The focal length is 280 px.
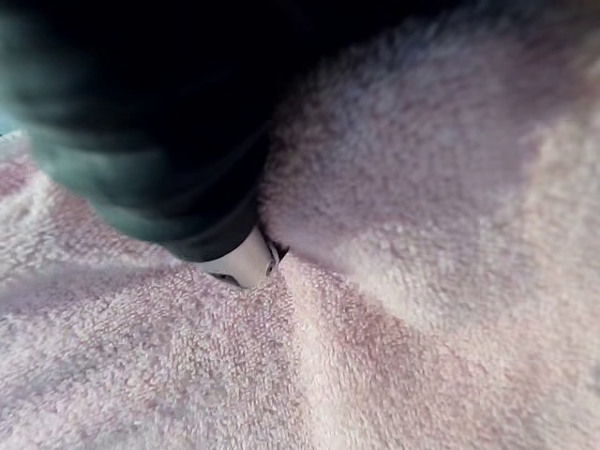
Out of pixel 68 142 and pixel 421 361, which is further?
pixel 421 361

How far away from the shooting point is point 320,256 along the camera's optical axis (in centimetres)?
11.2

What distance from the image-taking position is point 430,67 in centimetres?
7.4

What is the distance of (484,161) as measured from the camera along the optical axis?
0.089 metres

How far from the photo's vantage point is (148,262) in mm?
103

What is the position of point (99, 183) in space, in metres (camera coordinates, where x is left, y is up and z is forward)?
(0.045, 0.012, 0.065)

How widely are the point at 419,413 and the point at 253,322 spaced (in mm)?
70

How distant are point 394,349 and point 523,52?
3.61 inches

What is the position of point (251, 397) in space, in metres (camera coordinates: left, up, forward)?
(0.015, -0.061, 0.106)

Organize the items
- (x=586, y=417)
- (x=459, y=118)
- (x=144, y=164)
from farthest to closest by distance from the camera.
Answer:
1. (x=586, y=417)
2. (x=459, y=118)
3. (x=144, y=164)

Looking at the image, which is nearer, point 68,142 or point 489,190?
point 68,142

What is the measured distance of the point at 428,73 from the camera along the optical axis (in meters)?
0.075

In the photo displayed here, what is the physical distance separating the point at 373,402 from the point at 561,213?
0.091m

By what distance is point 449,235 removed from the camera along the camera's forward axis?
105 mm

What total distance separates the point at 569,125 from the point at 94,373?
169 mm

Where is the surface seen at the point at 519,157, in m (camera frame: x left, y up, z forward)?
(-0.070, 0.024, 0.086)

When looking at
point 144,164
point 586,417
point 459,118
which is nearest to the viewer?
point 144,164

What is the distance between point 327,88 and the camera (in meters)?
0.083

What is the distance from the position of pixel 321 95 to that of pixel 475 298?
95 millimetres

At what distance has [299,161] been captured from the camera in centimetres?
10.0

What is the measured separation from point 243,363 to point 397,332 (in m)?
0.057

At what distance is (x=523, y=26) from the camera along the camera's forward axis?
64mm

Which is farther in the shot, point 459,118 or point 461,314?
point 461,314
